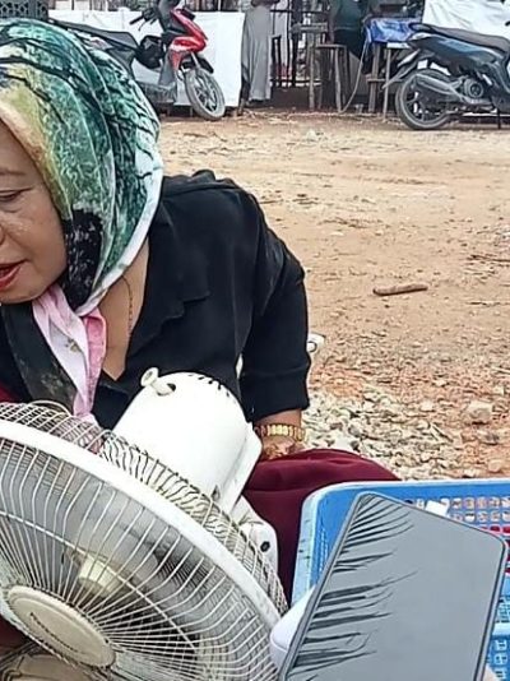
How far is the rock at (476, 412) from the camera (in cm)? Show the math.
Edge pixels: (464, 413), (493, 413)
Actual span ≈ 8.5 cm
Span in pixels = 493 - 464 = 29 px
Focal length ≈ 1290 px
Distance from the camera = focal length * actual span / span in pixels = 1290 * 8.5 / 29 = 378.1 cm
